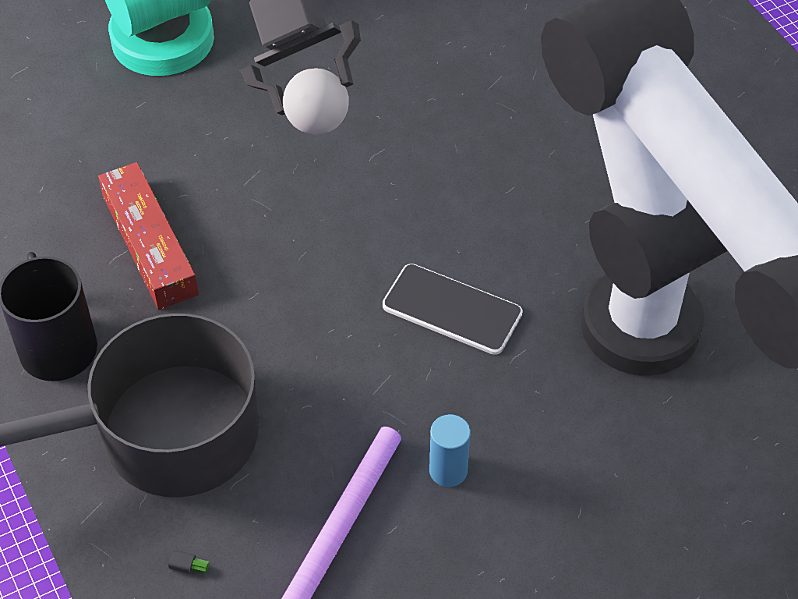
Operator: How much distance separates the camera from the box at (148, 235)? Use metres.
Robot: 1.77
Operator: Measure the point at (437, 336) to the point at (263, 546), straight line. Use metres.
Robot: 0.32
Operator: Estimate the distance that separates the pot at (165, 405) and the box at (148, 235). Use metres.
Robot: 0.21
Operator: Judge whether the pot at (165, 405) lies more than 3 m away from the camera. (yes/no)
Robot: No
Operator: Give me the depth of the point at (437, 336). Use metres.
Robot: 1.73
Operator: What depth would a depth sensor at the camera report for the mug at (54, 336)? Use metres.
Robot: 1.64
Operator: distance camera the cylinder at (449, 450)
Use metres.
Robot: 1.56
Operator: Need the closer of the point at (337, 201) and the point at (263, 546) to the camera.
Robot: point at (263, 546)
